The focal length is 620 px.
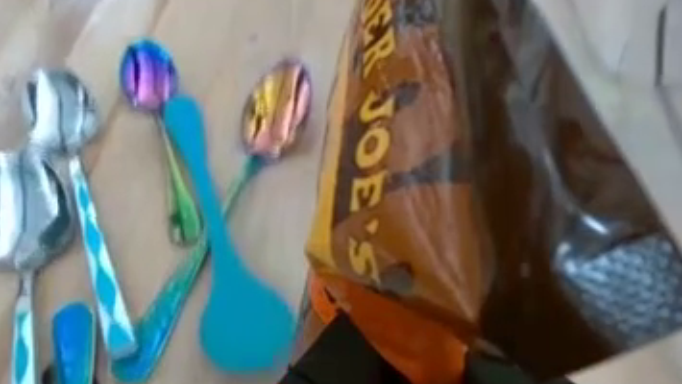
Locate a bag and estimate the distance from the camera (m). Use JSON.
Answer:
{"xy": [427, 229], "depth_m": 0.068}

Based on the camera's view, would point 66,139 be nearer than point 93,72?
Yes

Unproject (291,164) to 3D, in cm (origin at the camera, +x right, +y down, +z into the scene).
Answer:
(-2.5, -1.3, 30.4)

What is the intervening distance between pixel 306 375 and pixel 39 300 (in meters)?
0.225

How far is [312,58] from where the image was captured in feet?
1.173

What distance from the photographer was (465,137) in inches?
2.67

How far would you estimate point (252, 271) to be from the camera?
265 mm

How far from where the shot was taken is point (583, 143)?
5.9 cm

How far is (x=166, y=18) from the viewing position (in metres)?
0.393

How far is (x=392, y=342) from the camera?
75 millimetres

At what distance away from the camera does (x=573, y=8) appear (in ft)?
1.231

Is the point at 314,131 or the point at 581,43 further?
the point at 581,43

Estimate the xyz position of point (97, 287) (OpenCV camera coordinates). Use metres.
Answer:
(-0.099, 0.039, 0.248)

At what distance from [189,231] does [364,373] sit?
0.708 feet

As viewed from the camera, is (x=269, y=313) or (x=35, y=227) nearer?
(x=269, y=313)

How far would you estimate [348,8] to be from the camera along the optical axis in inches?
15.30

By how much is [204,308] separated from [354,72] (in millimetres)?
183

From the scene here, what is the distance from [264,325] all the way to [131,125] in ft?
0.497
